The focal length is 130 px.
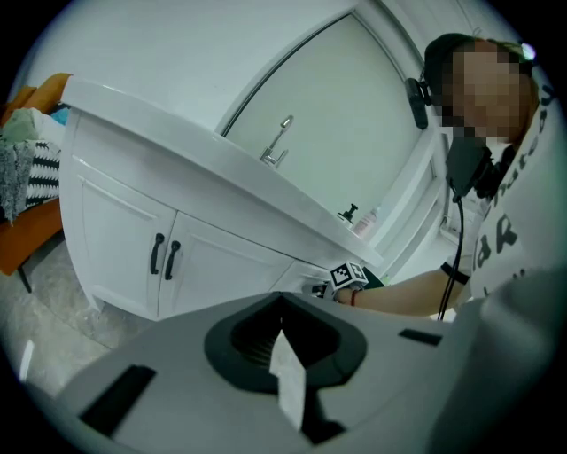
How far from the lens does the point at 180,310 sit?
1.046 ft

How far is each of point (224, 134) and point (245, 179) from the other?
70.2cm

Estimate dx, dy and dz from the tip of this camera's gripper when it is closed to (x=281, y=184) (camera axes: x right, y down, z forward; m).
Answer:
(-0.011, -0.118, 0.089)

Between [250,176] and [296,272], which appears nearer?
[250,176]

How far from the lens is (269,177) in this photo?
0.188m

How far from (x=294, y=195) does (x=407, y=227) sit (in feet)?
8.280

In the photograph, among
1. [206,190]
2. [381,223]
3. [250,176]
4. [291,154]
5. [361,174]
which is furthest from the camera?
[381,223]

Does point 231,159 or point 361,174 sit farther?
point 361,174

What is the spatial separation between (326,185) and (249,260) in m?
0.929

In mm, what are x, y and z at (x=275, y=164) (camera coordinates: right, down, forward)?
(-33, -279, 561)

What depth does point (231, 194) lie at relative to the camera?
217 millimetres

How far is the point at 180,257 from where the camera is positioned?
24.3 centimetres

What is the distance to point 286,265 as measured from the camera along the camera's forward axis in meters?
0.351

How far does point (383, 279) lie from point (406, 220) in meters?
1.319

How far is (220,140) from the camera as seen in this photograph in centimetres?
14.4

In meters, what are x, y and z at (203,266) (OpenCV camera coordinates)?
(-0.183, 0.090, 0.272)

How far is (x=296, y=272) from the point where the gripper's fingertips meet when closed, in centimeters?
28.2

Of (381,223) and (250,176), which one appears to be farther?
(381,223)

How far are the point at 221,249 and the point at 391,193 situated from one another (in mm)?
1719

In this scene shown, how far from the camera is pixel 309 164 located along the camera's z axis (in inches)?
35.08

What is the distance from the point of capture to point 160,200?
0.181 metres

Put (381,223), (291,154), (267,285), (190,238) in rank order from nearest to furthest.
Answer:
(190,238), (267,285), (291,154), (381,223)

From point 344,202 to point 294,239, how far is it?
1.044 meters

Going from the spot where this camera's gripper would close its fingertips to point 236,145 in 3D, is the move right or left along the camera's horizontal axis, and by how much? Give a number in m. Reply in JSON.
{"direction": "left", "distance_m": 0.070}

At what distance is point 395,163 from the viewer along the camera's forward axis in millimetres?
1121

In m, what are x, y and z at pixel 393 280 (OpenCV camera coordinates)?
(2.358, 1.147, 2.261)

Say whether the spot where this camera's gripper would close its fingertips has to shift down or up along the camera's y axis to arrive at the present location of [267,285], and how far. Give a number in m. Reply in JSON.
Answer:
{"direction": "down", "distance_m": 0.119}
